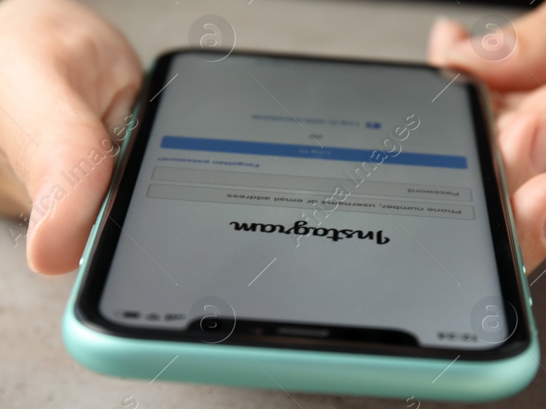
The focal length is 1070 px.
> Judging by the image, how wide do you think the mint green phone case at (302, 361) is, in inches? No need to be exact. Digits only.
3
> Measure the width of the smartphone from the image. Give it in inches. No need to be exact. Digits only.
3
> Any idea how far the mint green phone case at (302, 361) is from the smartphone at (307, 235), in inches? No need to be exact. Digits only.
1
